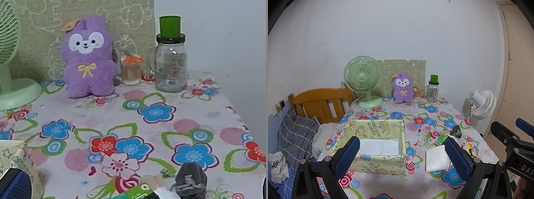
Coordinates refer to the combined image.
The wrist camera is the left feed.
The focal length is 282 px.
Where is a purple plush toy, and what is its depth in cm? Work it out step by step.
Location: (88, 58)
Edges: (62, 58), (111, 55)
Apparent size = √((111 − 62)² + (58 − 55)²) = 49 px
Physical size ≈ 13.1 cm
Distance = focal length × physical size / apparent size = 282 × 13.1 / 49 = 75.4 cm
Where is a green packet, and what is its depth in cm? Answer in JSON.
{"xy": [135, 196], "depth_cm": 34.8}
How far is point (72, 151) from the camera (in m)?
0.50
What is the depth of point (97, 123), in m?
0.59
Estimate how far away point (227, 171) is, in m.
0.43
